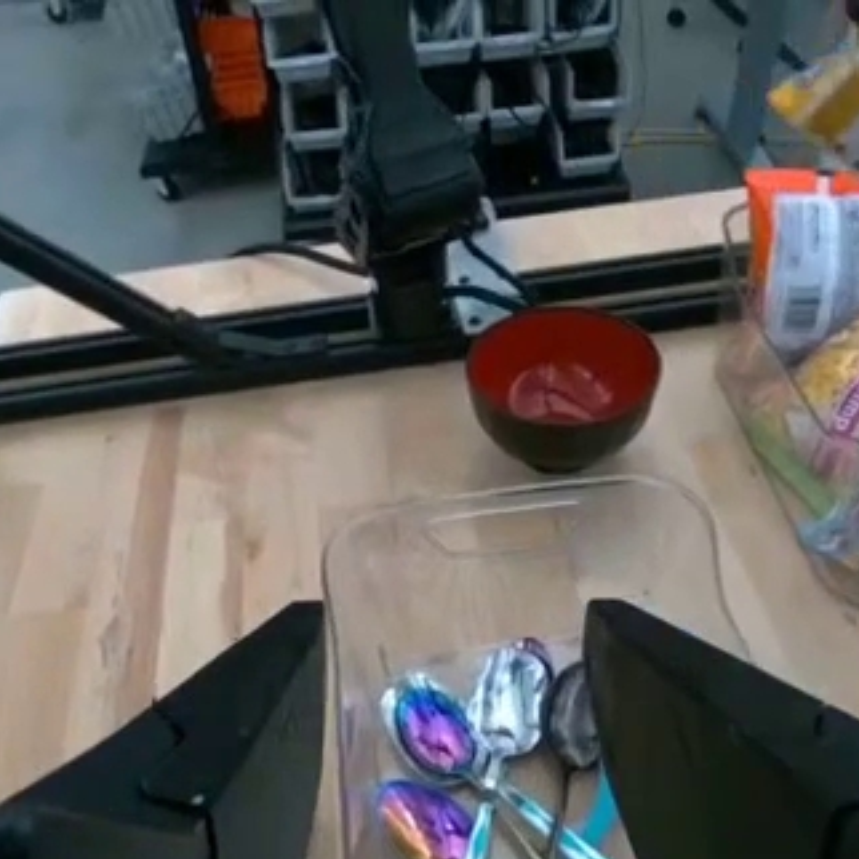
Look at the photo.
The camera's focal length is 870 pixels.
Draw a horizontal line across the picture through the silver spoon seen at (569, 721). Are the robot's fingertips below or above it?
above
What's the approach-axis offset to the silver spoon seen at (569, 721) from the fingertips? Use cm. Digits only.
24.1
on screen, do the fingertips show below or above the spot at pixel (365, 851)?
above
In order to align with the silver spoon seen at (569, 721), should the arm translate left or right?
right
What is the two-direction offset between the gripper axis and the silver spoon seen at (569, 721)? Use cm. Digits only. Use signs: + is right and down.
8.2, 18.8
